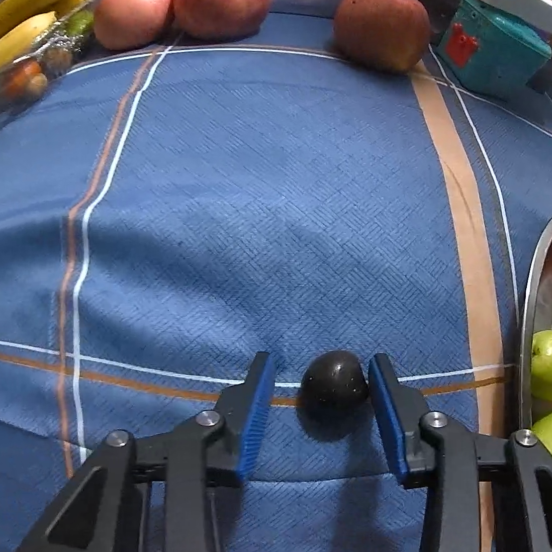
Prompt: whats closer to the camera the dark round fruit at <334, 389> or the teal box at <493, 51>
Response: The dark round fruit.

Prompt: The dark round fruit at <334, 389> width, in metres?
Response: About 0.027 m.

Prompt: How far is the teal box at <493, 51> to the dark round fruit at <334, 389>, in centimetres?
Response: About 28.2 cm.

